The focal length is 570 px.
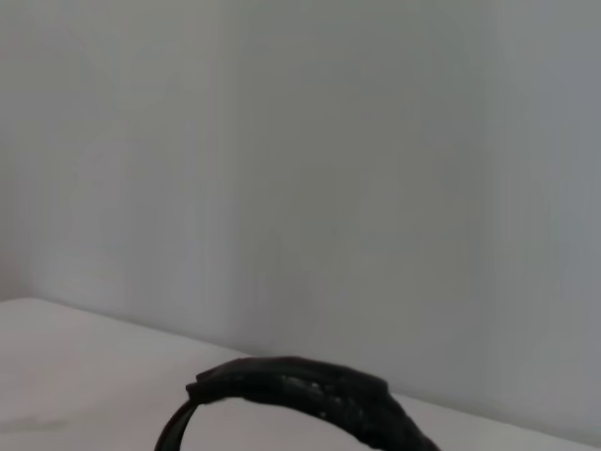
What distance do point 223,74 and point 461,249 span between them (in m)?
0.296

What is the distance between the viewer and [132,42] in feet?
2.111

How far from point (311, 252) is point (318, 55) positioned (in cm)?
18.2

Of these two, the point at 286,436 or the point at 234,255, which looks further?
the point at 234,255

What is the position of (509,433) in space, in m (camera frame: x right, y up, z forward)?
(0.155, -0.158, 0.440)

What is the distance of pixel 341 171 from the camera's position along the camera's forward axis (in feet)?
1.691

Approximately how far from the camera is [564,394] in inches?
17.13

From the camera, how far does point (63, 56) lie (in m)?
0.712

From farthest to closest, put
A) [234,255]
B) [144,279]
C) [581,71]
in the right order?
[144,279], [234,255], [581,71]

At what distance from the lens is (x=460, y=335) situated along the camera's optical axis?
1.555ft

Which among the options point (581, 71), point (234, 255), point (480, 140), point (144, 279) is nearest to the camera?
point (581, 71)

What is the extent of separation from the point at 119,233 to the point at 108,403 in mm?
264

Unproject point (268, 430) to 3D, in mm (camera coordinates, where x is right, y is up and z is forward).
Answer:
(-30, -160, 449)

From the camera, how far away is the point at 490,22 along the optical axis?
16.32 inches

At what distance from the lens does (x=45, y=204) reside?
30.80 inches

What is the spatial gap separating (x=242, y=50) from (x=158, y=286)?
0.297 m

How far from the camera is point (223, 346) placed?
63.1cm

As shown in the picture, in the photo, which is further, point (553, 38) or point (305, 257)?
point (305, 257)

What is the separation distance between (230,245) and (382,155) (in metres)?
0.206

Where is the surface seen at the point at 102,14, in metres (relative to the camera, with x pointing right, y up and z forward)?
(-0.236, 0.245, 0.663)

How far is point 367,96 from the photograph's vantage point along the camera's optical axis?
488 millimetres

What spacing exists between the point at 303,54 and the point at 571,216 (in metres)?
0.266

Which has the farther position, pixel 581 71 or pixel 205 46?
pixel 205 46
